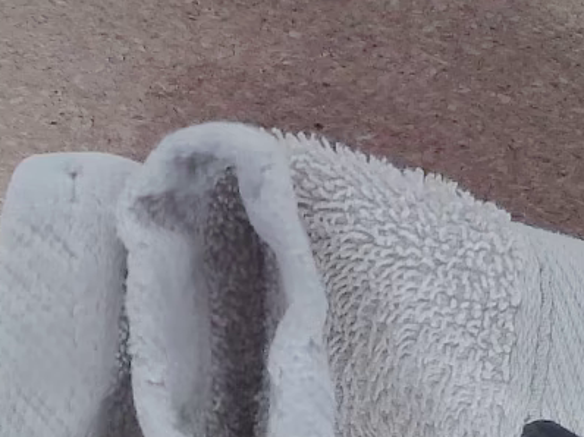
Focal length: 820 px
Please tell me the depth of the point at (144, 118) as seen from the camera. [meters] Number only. 0.158
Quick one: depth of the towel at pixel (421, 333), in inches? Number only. 5.8
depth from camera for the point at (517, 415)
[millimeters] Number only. 152
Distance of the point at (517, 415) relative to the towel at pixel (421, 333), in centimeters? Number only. 2.7
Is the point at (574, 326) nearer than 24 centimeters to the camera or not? Yes
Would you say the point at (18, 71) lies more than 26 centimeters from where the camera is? No
